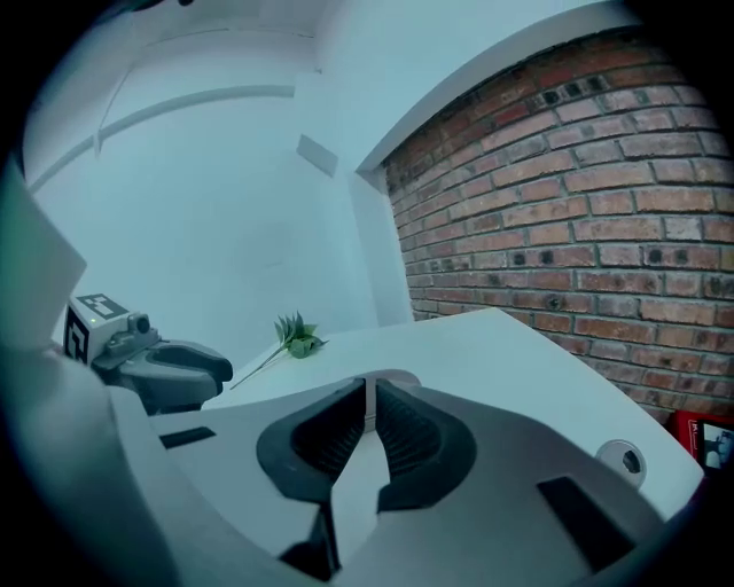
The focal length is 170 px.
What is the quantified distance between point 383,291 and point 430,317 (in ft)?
0.81

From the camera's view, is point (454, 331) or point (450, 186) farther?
point (450, 186)

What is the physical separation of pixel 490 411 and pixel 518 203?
1.792 ft

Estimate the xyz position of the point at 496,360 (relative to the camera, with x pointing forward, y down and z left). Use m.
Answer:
(0.265, 0.123, -0.235)

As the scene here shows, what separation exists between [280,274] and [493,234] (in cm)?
82.8

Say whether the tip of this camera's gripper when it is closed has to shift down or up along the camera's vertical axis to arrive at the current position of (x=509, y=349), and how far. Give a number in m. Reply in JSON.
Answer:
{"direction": "down", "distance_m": 0.058}

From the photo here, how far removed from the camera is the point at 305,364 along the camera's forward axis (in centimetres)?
41.9

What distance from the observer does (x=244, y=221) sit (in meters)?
0.64

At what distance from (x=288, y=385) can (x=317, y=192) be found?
84.9cm

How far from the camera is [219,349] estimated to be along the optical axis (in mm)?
600

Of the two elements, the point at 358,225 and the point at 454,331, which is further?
the point at 358,225

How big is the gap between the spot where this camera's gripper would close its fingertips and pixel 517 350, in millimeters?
344

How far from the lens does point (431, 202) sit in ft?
1.96

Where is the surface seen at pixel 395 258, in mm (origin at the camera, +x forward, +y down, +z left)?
(824, -171, -129)

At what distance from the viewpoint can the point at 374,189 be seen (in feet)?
2.50

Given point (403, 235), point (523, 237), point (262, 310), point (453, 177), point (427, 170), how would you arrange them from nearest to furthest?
point (523, 237) → point (453, 177) → point (427, 170) → point (262, 310) → point (403, 235)

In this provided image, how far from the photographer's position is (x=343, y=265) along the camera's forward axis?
86.1cm

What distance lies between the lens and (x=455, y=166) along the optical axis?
46.7 centimetres

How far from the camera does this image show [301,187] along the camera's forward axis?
0.74 m

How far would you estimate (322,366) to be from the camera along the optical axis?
0.39 m

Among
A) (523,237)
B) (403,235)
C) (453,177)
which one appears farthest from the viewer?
(403,235)

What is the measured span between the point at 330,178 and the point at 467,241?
741 mm

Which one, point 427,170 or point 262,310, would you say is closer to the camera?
point 427,170

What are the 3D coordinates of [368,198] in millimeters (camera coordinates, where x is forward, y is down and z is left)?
(754, -447, -1)

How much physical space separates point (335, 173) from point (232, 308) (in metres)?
0.81

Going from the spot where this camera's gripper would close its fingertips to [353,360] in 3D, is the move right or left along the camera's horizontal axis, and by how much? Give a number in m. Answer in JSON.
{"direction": "left", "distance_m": 0.028}

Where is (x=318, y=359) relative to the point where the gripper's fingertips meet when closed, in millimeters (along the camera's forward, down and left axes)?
(329, 122, 127)
